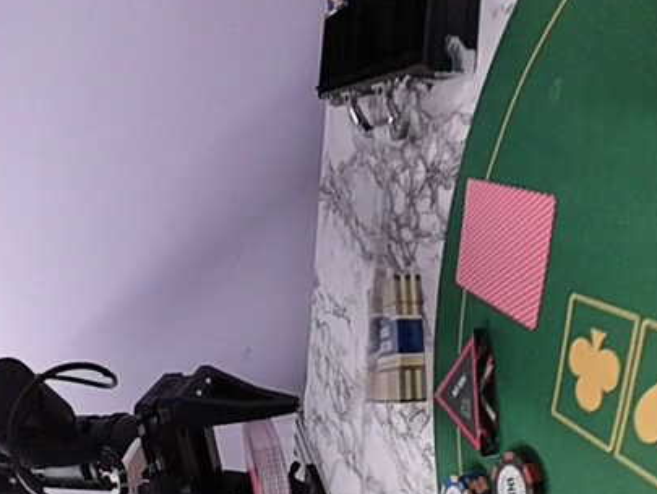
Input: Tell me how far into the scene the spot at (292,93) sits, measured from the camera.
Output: around 722 mm
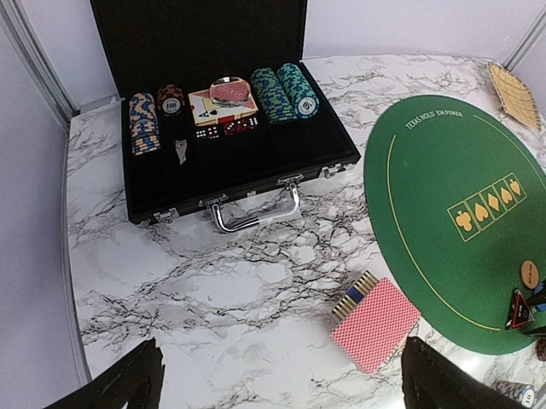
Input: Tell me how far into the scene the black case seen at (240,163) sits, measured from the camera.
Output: around 360 mm
